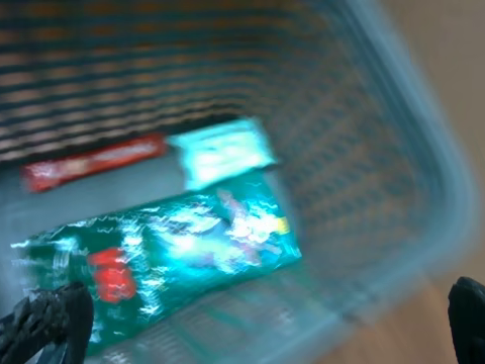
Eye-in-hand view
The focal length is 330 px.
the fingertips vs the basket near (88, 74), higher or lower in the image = lower
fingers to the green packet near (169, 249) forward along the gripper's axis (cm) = 24.1
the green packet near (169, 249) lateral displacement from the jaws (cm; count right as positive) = -12.9
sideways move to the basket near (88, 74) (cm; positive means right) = -17.6
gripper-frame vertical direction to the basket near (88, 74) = up
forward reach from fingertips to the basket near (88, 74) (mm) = 244
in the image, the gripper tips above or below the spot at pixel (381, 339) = above
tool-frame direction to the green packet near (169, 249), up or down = down
